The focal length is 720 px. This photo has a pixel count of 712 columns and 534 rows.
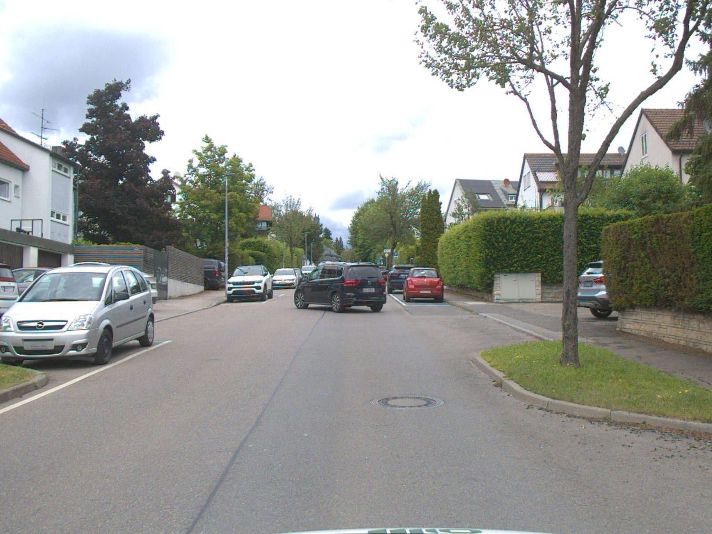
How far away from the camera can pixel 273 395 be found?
28.9 feet

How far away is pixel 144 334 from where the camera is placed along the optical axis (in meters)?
14.4

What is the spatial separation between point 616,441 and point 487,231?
24745mm

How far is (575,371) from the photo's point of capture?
9.09 metres

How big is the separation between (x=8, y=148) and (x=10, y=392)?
33775mm

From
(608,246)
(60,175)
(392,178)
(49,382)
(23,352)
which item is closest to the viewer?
(49,382)

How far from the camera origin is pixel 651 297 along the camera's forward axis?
13.8 metres

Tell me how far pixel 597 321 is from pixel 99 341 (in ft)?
41.0

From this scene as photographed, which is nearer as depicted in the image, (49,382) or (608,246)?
(49,382)

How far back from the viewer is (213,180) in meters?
54.7

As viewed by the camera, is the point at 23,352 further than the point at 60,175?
No

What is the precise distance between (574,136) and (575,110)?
356 millimetres

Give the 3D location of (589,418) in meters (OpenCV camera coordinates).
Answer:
(2.36, 1.47, 7.19)

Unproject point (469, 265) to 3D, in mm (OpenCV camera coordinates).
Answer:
(5279, -52, 33204)

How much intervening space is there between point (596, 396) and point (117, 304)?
855 cm

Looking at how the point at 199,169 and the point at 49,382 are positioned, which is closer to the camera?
the point at 49,382

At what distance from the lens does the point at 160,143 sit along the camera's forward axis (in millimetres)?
49624

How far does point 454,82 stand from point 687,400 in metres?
5.26

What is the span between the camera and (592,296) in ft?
63.3

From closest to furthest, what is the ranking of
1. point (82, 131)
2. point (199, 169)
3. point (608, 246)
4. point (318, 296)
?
1. point (608, 246)
2. point (318, 296)
3. point (82, 131)
4. point (199, 169)

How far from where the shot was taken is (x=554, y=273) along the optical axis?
101 feet

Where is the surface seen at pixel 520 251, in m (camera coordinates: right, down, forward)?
(7.06, -0.64, 30.51)

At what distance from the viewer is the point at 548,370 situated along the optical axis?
9520 mm
